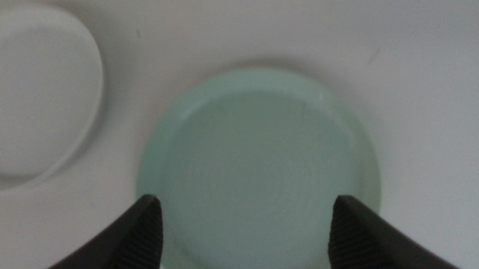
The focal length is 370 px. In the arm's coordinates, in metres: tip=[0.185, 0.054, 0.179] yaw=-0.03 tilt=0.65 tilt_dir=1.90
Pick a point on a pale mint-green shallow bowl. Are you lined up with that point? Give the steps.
Pale mint-green shallow bowl: at (260, 149)
Where the gripper would land if it went straight down: (294, 219)
Offset right in the picture ~ -0.026 m
Offset up in the picture ~ 0.055 m
Picture right, in the arm's axes = (cos(yaw), sin(yaw)) = (cos(-0.03), sin(-0.03)) = (1.000, -0.030)
Picture up, in the arm's axes = (-sin(yaw), cos(yaw)) = (0.030, 1.000)
Move = offset right * picture right + offset up * picture up = -0.026 * (1.000, -0.030) + 0.055 * (0.030, 1.000) = (-0.024, 0.056) m
Goal = tip + move = (0.185, 0.054) + (-0.024, 0.056) = (0.161, 0.110) m
Length of the move = sqrt((-0.024)**2 + 0.056**2) = 0.061 m
Lined up (within 0.02 m)? 0.061 >= 0.02, so no
